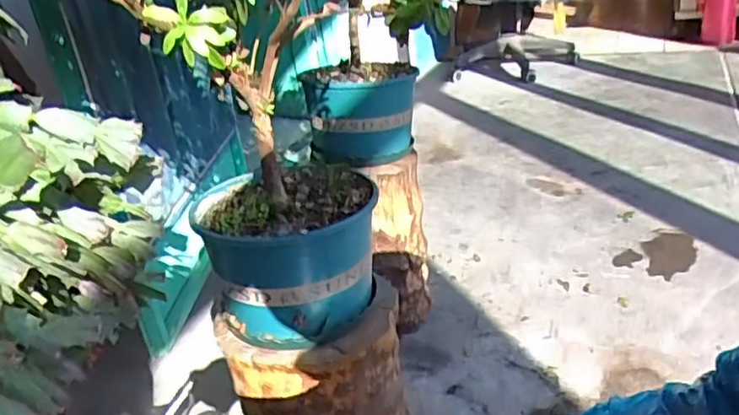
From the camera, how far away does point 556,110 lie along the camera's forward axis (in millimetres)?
2267

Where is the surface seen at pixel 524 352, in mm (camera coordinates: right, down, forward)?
(269, 251, 1097)

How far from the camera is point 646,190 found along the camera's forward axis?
1.625m

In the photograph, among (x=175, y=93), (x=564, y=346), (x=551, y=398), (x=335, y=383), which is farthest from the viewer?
(x=175, y=93)

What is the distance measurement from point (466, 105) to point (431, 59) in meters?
0.480

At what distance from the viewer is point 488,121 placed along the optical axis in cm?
221.9

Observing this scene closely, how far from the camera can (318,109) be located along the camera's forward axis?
41.34 inches

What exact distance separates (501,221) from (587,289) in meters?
0.339

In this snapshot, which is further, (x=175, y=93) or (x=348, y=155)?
(x=175, y=93)

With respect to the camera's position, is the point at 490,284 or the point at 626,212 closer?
the point at 490,284

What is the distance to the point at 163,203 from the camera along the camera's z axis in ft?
3.836

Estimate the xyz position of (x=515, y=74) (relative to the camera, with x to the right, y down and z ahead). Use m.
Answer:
(0.628, -0.570, 2.713)

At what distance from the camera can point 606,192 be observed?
162.0cm

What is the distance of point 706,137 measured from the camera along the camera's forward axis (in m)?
1.931

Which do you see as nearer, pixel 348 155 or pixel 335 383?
pixel 335 383

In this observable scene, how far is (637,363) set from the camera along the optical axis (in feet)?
3.410

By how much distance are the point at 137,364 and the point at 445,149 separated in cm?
120.6

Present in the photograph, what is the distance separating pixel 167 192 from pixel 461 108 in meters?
1.448

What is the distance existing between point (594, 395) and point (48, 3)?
984 millimetres

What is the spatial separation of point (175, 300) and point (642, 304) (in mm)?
896

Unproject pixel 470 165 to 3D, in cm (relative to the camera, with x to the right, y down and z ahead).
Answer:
(29.5, -12.2, 185.0)

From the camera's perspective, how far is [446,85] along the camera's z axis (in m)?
2.691

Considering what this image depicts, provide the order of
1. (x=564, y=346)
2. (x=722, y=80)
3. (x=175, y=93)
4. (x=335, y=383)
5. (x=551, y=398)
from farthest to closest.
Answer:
(x=722, y=80), (x=175, y=93), (x=564, y=346), (x=551, y=398), (x=335, y=383)
